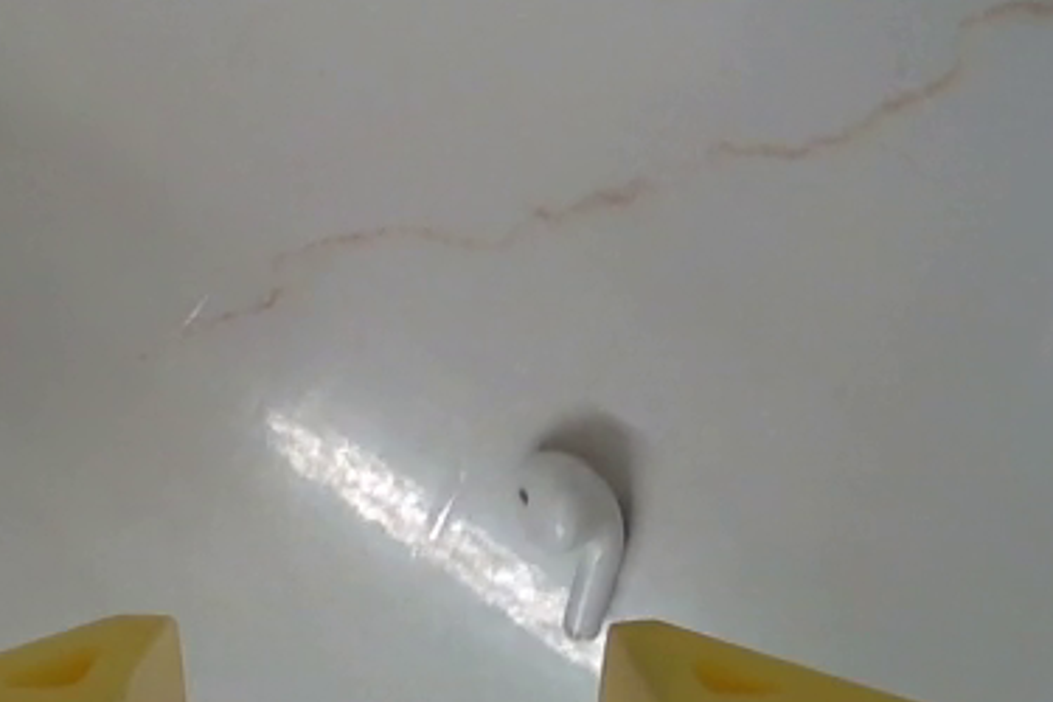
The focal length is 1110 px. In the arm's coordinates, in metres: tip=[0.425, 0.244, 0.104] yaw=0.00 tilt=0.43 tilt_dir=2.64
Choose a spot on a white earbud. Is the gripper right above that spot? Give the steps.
White earbud: pixel (571, 512)
Spot straight below the gripper: (598, 352)
Gap right in the image ≈ -0.002 m
Gap up in the image ≈ -0.027 m
Image right, in the arm's axes = (cos(yaw), sin(yaw)) = (cos(0.00), sin(0.00)) = (1.000, 0.000)
Image up, in the arm's axes = (-sin(yaw), cos(yaw)) = (0.000, 1.000)
Move = gap right · image right + gap up · image up = -0.002 · (1.000, 0.000) + (-0.027) · (0.000, 1.000) = (-0.002, -0.027) m
Target = tip + move = (0.425, 0.244) + (-0.002, -0.027) = (0.423, 0.217) m
Length of the move = √((-0.002)² + (-0.027)²) = 0.027 m
Lined up (within 0.02 m)? 0.027 ≥ 0.02, so no
